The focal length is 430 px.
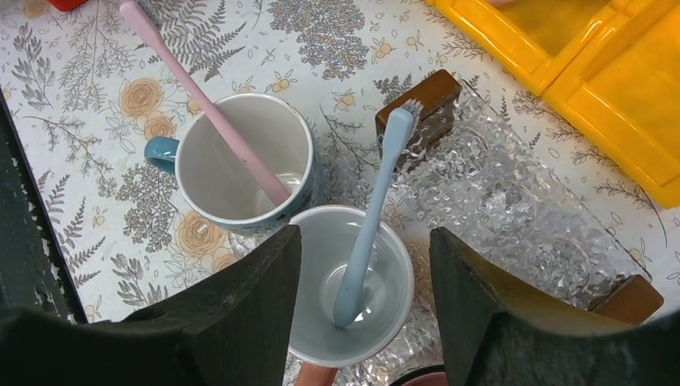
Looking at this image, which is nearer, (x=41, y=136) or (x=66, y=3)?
(x=41, y=136)

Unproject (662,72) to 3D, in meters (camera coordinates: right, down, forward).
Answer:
(0.270, -0.100, 0.340)

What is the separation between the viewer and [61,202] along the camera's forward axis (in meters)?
0.388

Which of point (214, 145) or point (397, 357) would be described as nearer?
point (214, 145)

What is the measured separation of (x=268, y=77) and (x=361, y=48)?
3.46 inches

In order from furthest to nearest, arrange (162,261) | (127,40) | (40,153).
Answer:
(127,40)
(40,153)
(162,261)

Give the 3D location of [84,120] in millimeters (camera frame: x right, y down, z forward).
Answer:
(-235, -67, 410)

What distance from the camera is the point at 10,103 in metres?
0.428

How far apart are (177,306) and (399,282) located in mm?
168

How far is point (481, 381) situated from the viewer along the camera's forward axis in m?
0.082

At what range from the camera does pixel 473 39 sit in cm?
34.8

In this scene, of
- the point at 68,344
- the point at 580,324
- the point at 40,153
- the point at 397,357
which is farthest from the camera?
the point at 40,153

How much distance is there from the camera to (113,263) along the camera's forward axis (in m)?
0.364

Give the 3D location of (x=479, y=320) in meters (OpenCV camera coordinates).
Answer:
(0.027, 0.025, 0.082)

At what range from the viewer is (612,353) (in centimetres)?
4.2

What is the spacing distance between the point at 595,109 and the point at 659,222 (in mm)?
100

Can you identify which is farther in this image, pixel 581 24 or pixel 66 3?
pixel 66 3

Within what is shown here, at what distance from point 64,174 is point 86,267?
0.295 ft

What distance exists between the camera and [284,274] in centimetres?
12.4

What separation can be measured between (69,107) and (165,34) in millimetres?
112

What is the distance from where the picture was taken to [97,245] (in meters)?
0.371

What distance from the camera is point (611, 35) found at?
280 mm

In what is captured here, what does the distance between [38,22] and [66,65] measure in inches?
2.74
